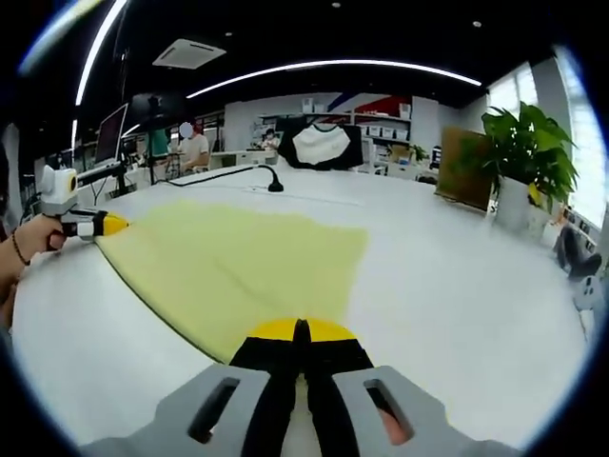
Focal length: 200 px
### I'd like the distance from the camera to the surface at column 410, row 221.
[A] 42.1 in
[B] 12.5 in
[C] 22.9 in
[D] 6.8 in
B

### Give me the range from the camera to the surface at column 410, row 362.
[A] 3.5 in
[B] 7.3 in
A

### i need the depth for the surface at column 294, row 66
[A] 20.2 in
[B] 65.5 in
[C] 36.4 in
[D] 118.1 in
D

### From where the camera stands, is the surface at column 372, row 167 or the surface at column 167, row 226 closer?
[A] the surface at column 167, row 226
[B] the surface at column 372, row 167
A

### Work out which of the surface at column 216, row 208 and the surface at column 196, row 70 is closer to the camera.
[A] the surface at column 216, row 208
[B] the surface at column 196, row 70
A

